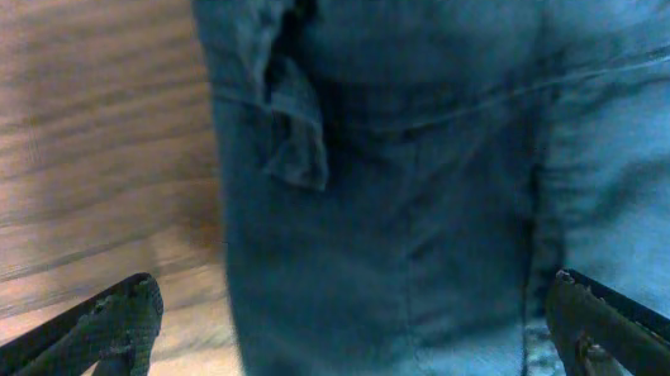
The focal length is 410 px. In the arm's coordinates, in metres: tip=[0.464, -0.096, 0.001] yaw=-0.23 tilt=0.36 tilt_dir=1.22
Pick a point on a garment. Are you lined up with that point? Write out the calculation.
Garment: pixel (485, 104)
Going straight down, the gripper lands at: (350, 284)
Error right in the image ≈ 0.031 m
Error up in the image ≈ 0.044 m
Image right, in the arm's axes = (cos(yaw), sin(yaw)) = (cos(-0.23), sin(-0.23)) = (0.974, -0.228)
Image up, in the arm's axes = (-sin(yaw), cos(yaw)) = (0.228, 0.974)
Move = error right × image right + error up × image up = 0.031 × (0.974, -0.228) + 0.044 × (0.228, 0.974) = (0.040, 0.036) m
New position = tip + move = (0.464, -0.096) + (0.040, 0.036) = (0.504, -0.060) m
Length of the move = √(0.040² + 0.036²) = 0.054 m
Lined up (within 0.02 m)? 0.054 ≥ 0.02, so no
